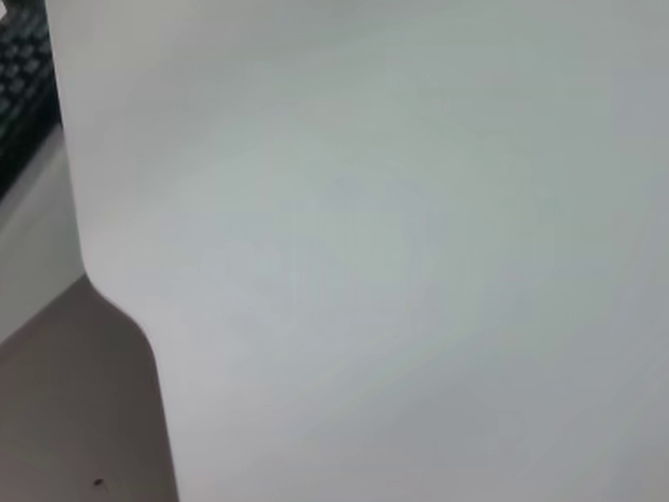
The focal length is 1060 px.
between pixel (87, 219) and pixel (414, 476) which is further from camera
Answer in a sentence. Pixel (87, 219) is the farther one.
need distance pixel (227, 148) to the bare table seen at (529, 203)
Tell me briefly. About 0.131 m, straight-line.
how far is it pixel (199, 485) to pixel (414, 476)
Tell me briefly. About 0.076 m.
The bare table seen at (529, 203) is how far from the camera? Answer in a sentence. It's 0.318 m away.
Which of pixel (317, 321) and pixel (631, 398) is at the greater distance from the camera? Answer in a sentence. Pixel (317, 321) sits farther back.
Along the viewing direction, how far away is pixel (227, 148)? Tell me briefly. 0.401 m from the camera.
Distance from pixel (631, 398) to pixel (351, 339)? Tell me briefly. Close to 0.092 m.
